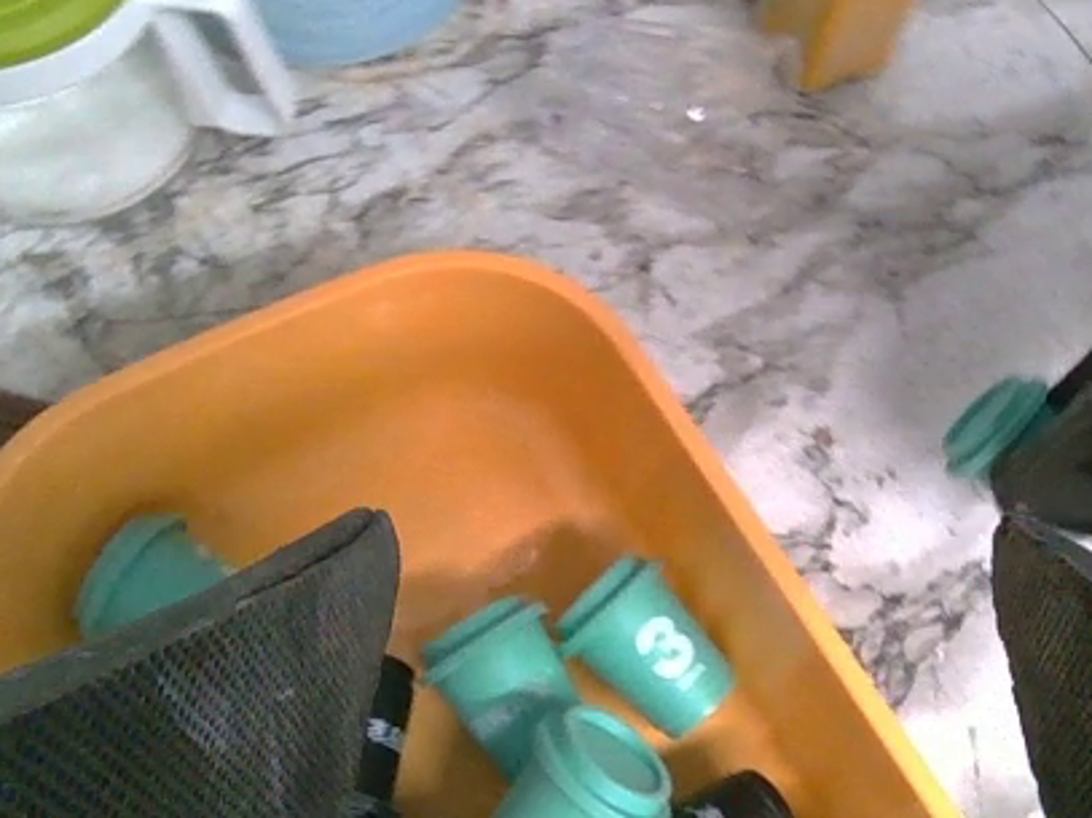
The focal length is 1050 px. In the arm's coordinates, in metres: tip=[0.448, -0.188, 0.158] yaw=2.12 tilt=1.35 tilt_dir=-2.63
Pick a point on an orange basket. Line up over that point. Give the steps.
Orange basket: pixel (516, 366)
Where the gripper would land: (604, 700)
Error right in the picture ≈ -0.028 m
Error up in the picture ≈ 0.094 m
Picture right, in the arm's axes = (cos(yaw), sin(yaw)) = (cos(2.12), sin(2.12)) = (-0.522, 0.853)
Picture up, in the arm's axes = (-sin(yaw), cos(yaw)) = (-0.853, -0.522)
Move = error right × picture right + error up × picture up = -0.028 × (-0.522, 0.853) + 0.094 × (-0.853, -0.522) = (-0.066, -0.073) m
Goal = tip + move = (0.448, -0.188) + (-0.066, -0.073) = (0.382, -0.261) m
Distance to move = √((-0.066)² + (-0.073)²) = 0.098 m
Lined up before the move (within 0.02 m)? 0.098 ≥ 0.02, so no
